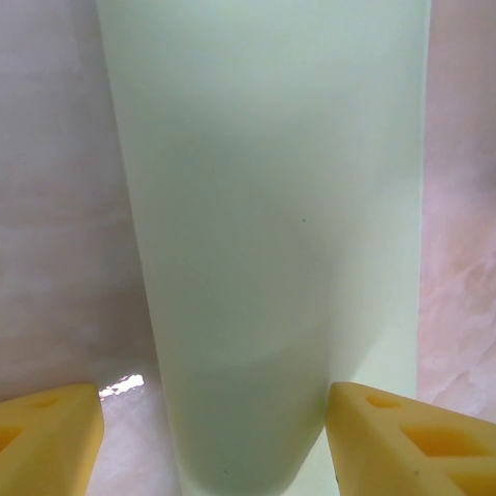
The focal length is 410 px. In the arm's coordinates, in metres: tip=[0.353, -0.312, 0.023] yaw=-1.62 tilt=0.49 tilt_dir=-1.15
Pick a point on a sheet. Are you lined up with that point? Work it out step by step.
Sheet: pixel (268, 207)
Where the gripper would land: (208, 394)
Offset right in the picture ≈ 0.014 m
Offset up in the picture ≈ 0.044 m
Picture right, in the arm's axes = (cos(yaw), sin(yaw)) = (cos(-1.62), sin(-1.62)) = (-0.049, -0.999)
Picture up, in the arm's axes = (-sin(yaw), cos(yaw)) = (0.999, -0.049)
Move = offset right * picture right + offset up * picture up = 0.014 * (-0.049, -0.999) + 0.044 * (0.999, -0.049) = (0.043, -0.016) m
Goal = tip + move = (0.353, -0.312) + (0.043, -0.016) = (0.396, -0.328) m
Distance to move = sqrt(0.043^2 + (-0.016)^2) = 0.046 m
Lined up (within 0.02 m)? 0.046 >= 0.02, so no
